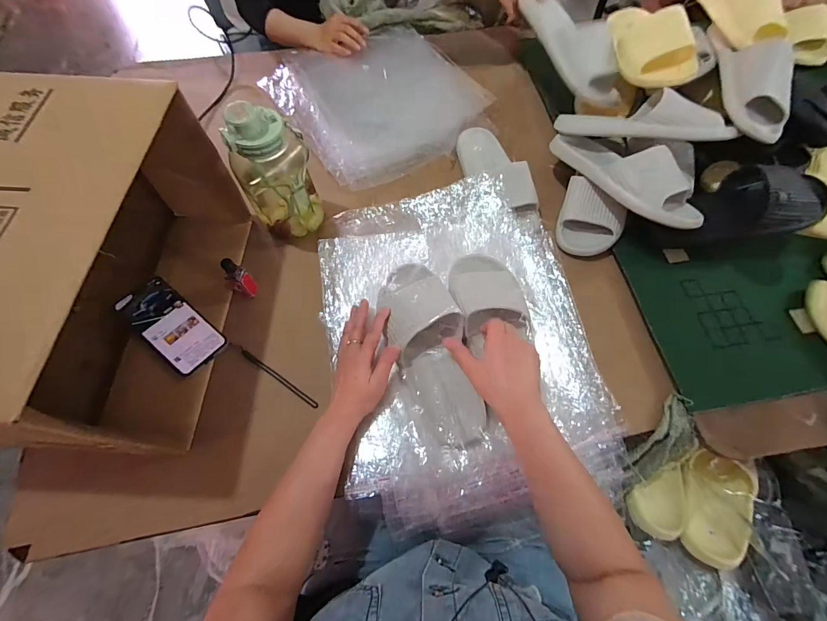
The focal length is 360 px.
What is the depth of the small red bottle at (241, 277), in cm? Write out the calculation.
Edges: (223, 258), (254, 297)
Physical size across the line of sight ~ 7.5 cm
Size in the image = sqrt((254 - 223)**2 + (297 - 258)**2) = 50 px
Depth = focal length * physical size / size in the image = 360 * 7.5 / 50 = 54.0 cm
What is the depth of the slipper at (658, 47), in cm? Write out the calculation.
Edges: (613, 48), (697, 48)
Physical size across the line of sight ~ 15.3 cm
Size in the image = 697 - 613 = 84 px
Depth = focal length * physical size / size in the image = 360 * 15.3 / 84 = 65.6 cm
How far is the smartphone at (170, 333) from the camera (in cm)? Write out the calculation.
Edges: (136, 291), (208, 362)
Physical size across the line of sight ~ 14.9 cm
Size in the image = sqrt((208 - 136)**2 + (362 - 291)**2) = 101 px
Depth = focal length * physical size / size in the image = 360 * 14.9 / 101 = 53.1 cm
